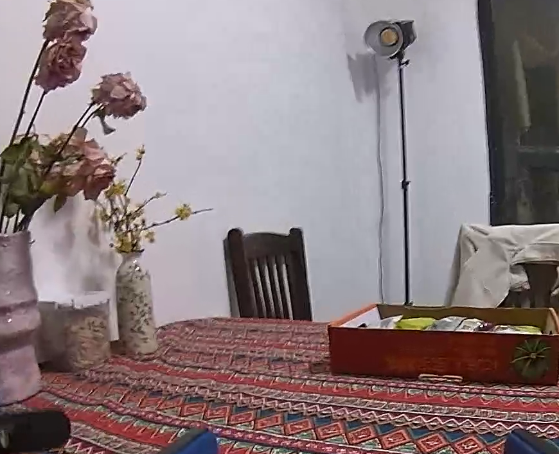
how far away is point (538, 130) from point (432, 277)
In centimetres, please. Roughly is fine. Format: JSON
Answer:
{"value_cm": 93}
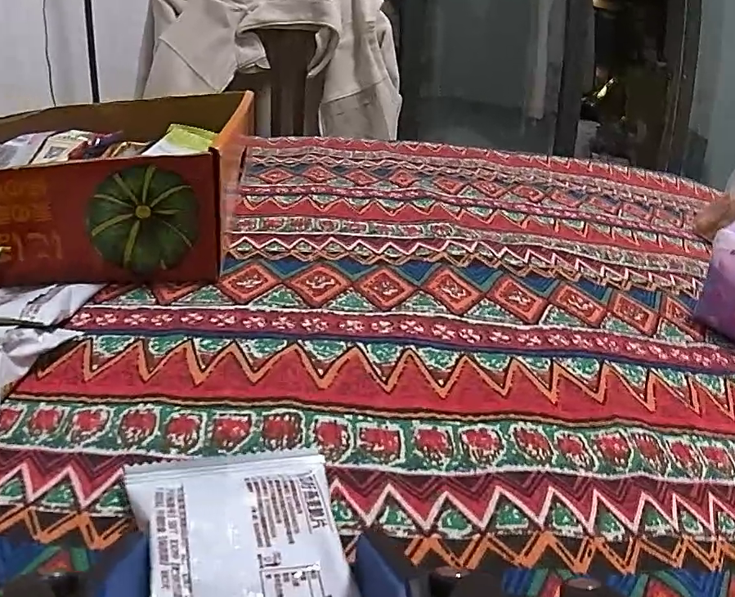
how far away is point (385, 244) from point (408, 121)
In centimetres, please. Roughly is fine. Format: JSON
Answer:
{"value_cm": 182}
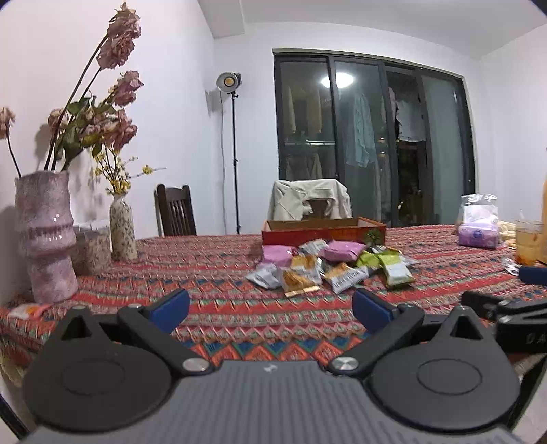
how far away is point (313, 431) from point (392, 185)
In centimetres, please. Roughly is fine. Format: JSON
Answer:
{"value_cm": 256}
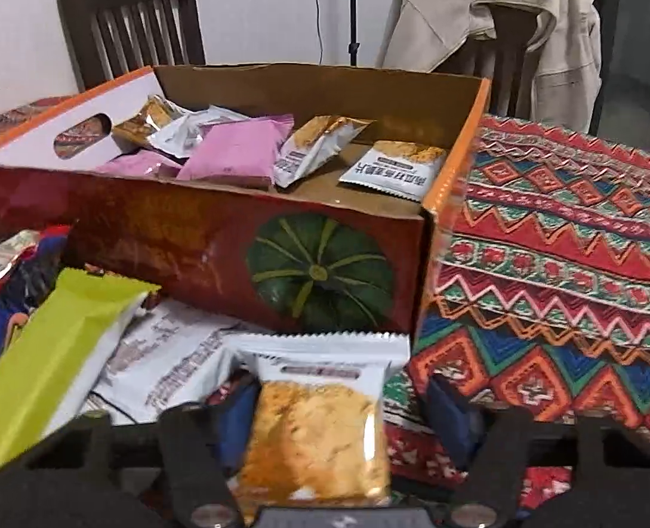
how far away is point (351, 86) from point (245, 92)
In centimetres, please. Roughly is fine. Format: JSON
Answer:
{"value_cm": 10}
